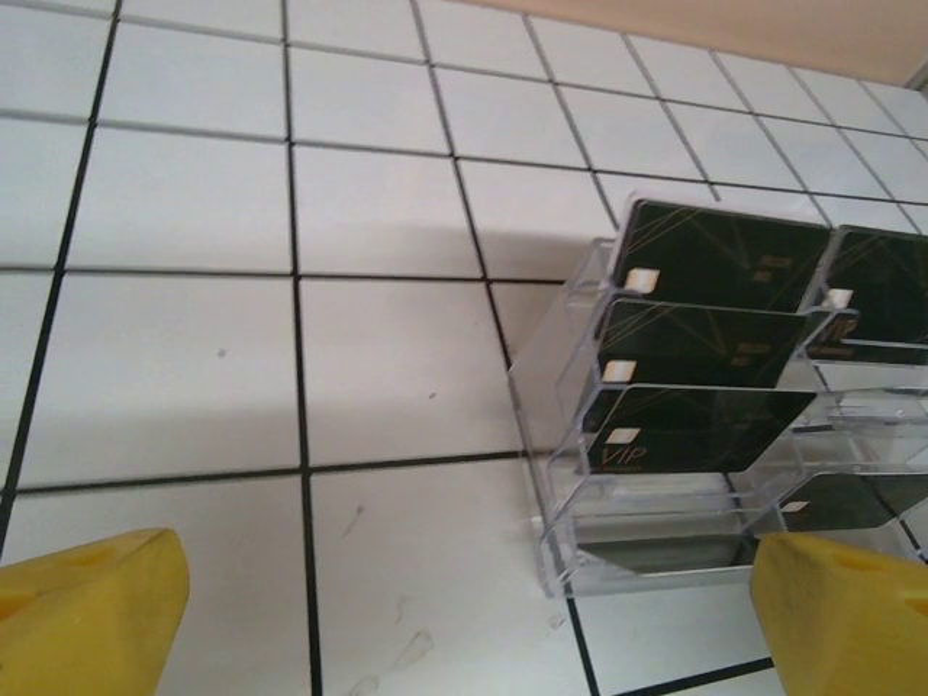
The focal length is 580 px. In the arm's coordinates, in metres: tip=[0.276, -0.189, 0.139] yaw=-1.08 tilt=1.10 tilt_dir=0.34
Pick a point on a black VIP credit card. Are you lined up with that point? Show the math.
Black VIP credit card: pixel (688, 254)
Going straight down, the gripper lands at: (357, 662)
Offset right in the image ≈ 0.090 m
Offset up in the image ≈ 0.121 m
Image right, in the arm's axes = (cos(yaw), sin(yaw)) = (cos(-1.08), sin(-1.08)) = (0.471, -0.882)
Image up, in the arm's axes = (-sin(yaw), cos(yaw)) = (0.882, 0.471)
Move = offset right × image right + offset up × image up = 0.090 × (0.471, -0.882) + 0.121 × (0.882, 0.471) = (0.149, -0.022) m
Target = tip + move = (0.276, -0.189) + (0.149, -0.022) = (0.425, -0.211) m
Distance to move = √(0.149² + (-0.022)²) = 0.151 m
Lined up (within 0.02 m)? 0.151 ≥ 0.02, so no
